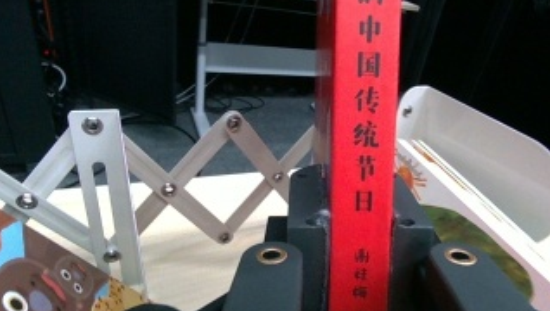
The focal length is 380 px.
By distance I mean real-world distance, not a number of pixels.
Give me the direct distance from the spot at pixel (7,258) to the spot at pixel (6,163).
Around 1.43 m.
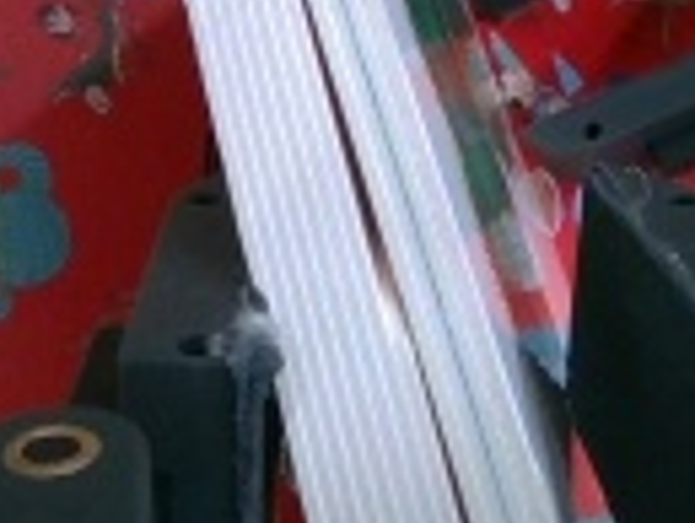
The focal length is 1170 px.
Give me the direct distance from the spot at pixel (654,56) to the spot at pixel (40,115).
Around 0.13 m.
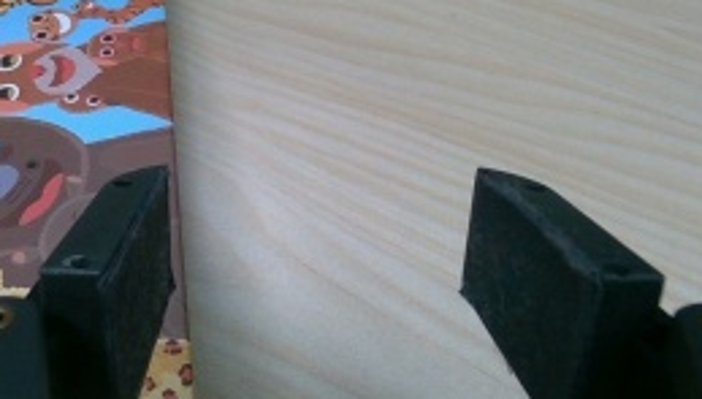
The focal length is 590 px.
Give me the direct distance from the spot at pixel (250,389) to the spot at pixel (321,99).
Around 0.11 m.
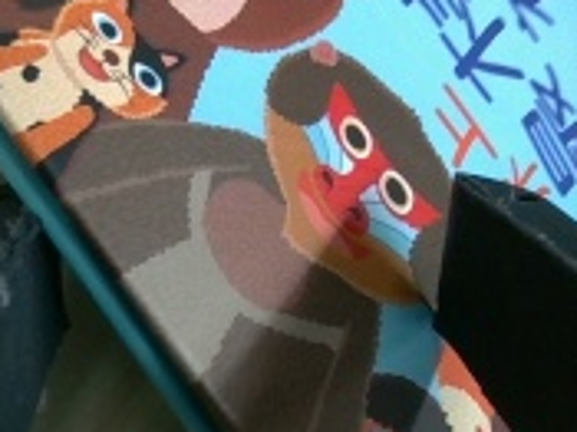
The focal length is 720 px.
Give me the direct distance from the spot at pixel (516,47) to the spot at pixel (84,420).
Around 0.14 m.
